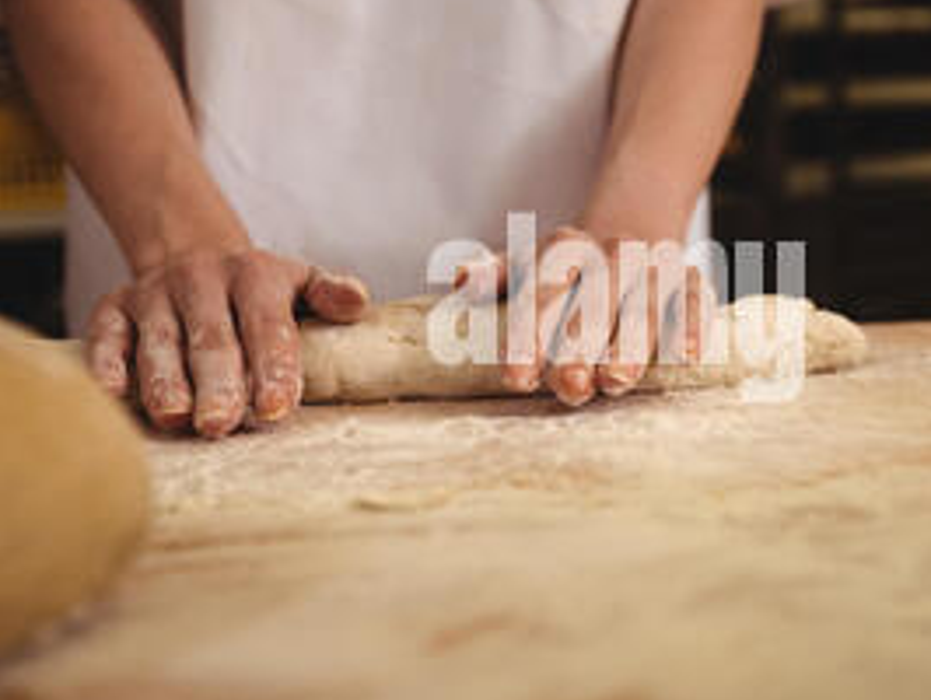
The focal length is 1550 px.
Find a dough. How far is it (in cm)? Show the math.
Position in the image: (414, 369)
Edge pixels: (302, 355), (862, 341)
Size in the image = √((862 - 302)² + (355 - 341)²) = 560 px
Real size ≈ 25.0 cm
Distance from the camera = focal length · real size / size in the image = 1550 · 25.0 / 560 = 69.2 cm
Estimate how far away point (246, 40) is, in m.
0.838
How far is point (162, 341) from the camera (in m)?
0.646
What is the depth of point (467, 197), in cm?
88.5
